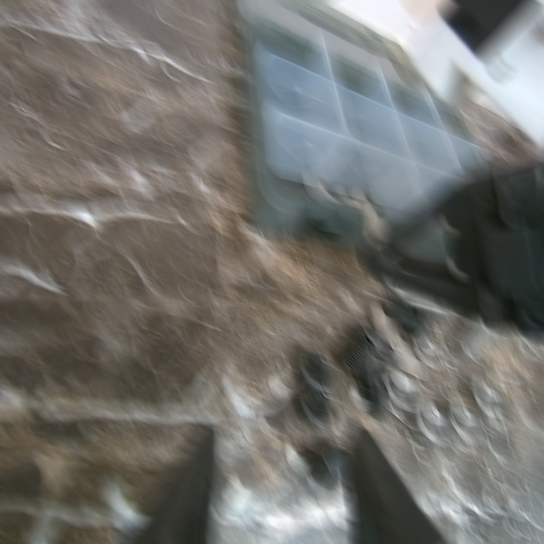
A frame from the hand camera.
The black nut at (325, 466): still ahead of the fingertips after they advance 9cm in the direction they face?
no
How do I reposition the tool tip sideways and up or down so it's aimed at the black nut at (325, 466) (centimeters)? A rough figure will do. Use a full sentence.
The gripper is lined up with the black nut at (325, 466) once it moves 2cm right and 8cm down.
